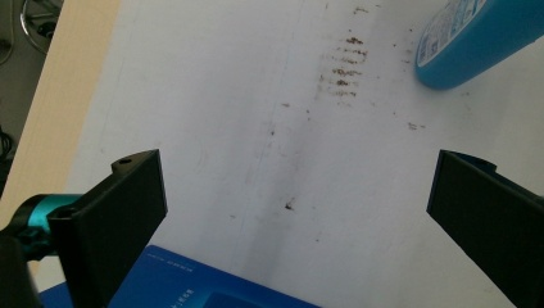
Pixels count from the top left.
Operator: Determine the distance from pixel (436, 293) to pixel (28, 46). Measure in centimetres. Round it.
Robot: Around 145 cm
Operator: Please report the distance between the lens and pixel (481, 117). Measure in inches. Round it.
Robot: Around 10 in
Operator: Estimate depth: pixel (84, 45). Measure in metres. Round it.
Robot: Around 0.33 m
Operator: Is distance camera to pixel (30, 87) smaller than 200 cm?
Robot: Yes
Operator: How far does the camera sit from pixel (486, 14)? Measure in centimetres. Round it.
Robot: Around 17 cm
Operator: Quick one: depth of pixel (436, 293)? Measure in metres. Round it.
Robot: Around 0.26 m
